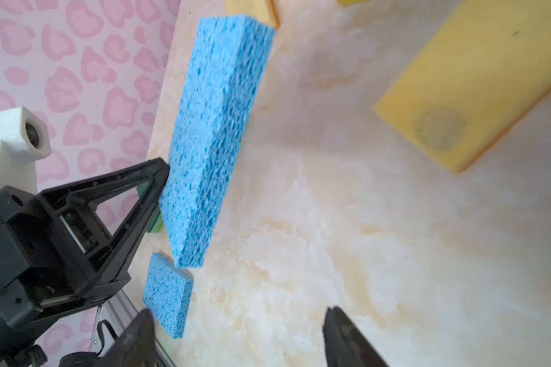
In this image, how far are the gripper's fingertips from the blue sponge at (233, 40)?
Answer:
Approximately 10.6 cm.
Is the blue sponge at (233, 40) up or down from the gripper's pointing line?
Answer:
Up.
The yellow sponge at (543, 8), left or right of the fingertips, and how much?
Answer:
16.8 cm right.
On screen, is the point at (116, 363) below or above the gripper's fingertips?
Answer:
Below.
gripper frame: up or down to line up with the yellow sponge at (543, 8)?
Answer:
Up.
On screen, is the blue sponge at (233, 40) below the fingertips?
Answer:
No.
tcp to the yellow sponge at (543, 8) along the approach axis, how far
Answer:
Approximately 10.9 cm.
